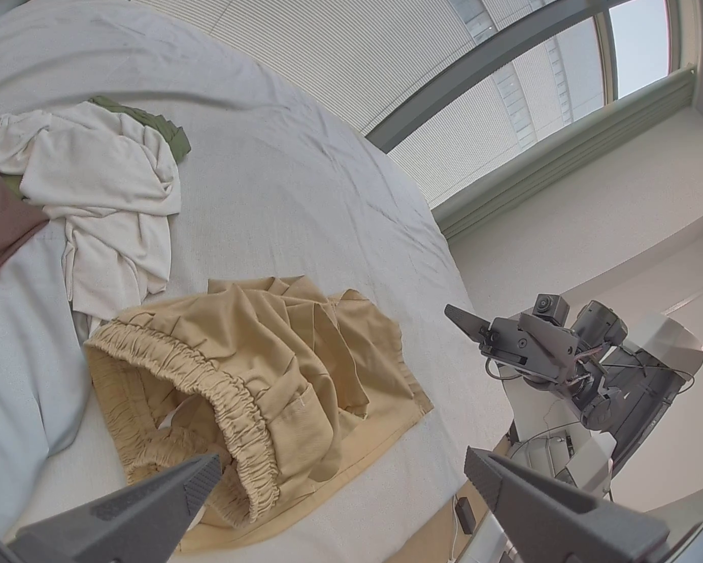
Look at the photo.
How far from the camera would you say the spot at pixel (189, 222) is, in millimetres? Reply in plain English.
Around 299 mm.
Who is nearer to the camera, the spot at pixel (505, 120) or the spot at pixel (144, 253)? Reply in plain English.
It looks like the spot at pixel (144, 253) is nearer.
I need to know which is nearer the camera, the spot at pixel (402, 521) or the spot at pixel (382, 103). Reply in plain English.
Looks like the spot at pixel (402, 521).
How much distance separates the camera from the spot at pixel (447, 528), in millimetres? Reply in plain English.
850 mm, roughly.
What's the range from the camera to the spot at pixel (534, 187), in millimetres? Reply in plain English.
1718 mm from the camera.
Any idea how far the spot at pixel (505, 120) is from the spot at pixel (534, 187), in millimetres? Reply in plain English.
Looks like 593 mm.
